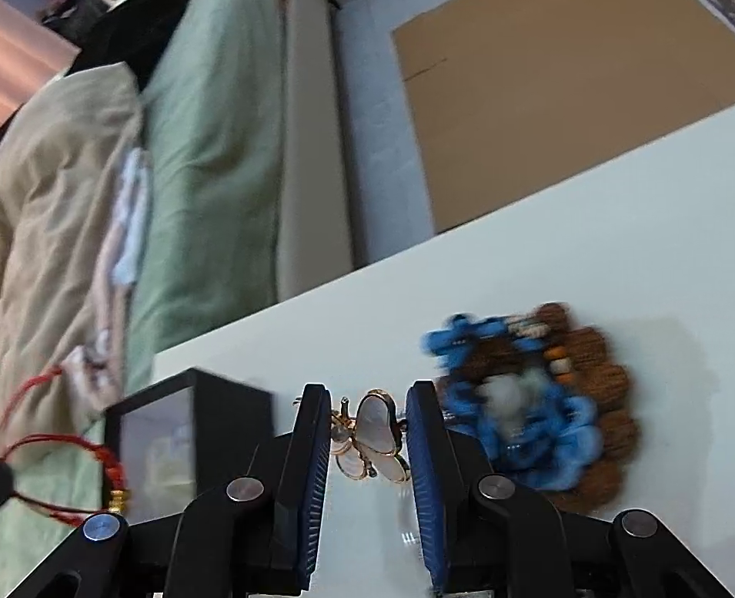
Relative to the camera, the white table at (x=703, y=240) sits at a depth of 0.16 m.
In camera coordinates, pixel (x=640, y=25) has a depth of 0.68 m.
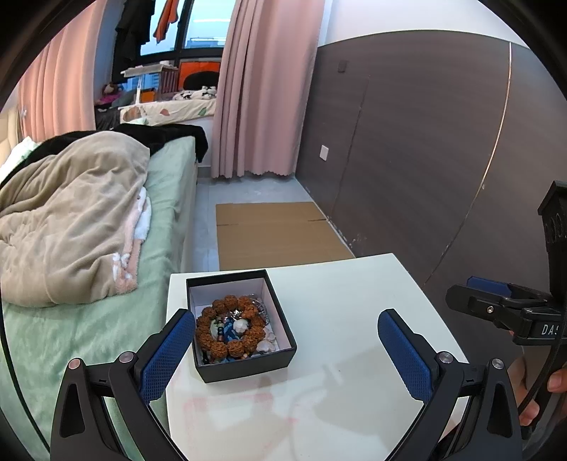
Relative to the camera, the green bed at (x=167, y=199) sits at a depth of 0.52 m.
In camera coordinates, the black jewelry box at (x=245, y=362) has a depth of 0.19 m.
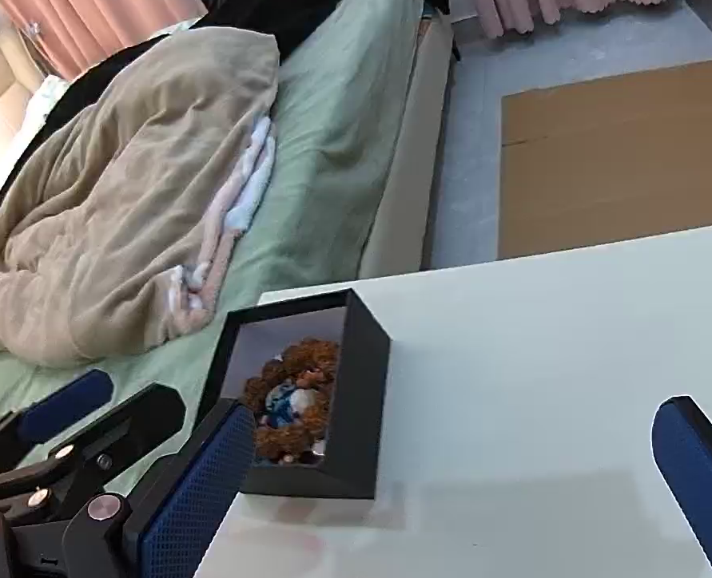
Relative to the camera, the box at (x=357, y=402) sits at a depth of 0.28 m.
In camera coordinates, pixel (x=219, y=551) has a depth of 0.29 m.
